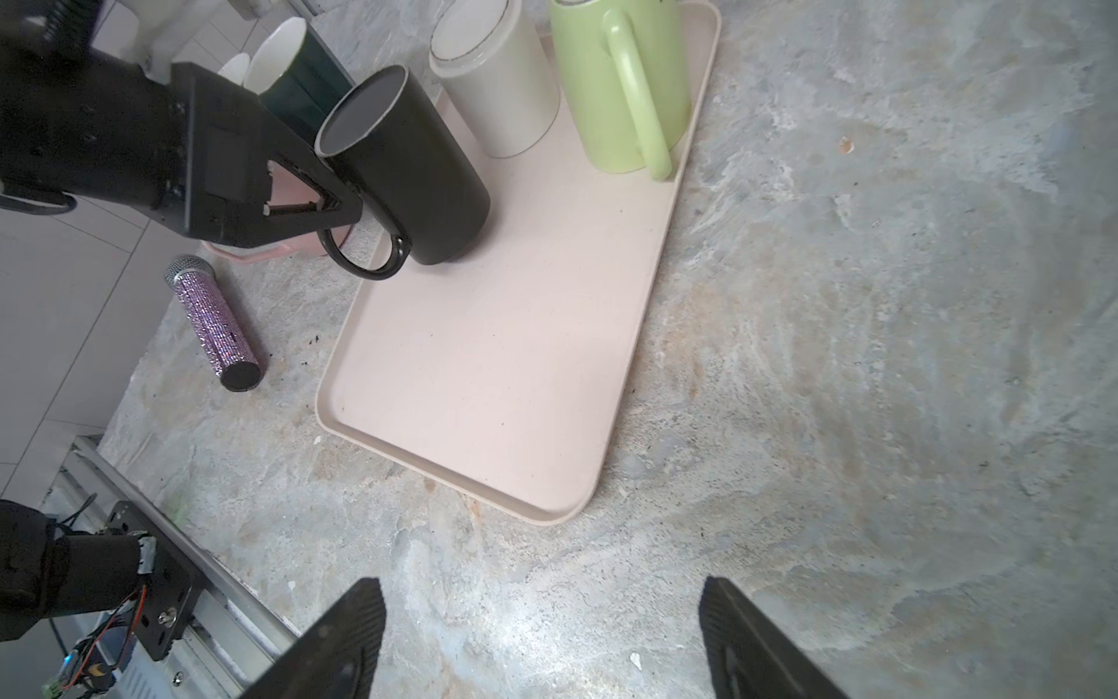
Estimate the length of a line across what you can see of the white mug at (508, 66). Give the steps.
Actual span ≈ 8.1 cm
Edge pixels: (447, 94), (543, 51)
Apparent span = √((543 - 447)² + (94 - 51)²) = 105 px
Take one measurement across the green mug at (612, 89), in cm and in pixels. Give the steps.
Actual span ≈ 8.0 cm
Edge pixels: (565, 94), (688, 81)
Apparent span = √((688 - 565)² + (94 - 81)²) = 124 px
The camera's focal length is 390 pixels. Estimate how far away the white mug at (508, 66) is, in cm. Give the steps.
Depth = focal length · actual span / apparent span = 390 · 8.1 / 105 = 30.1 cm
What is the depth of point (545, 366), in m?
0.28
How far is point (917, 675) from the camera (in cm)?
16.4
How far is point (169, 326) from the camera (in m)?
0.55
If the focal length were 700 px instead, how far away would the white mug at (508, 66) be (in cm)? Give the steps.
Depth = focal length · actual span / apparent span = 700 · 8.1 / 105 = 54.0 cm
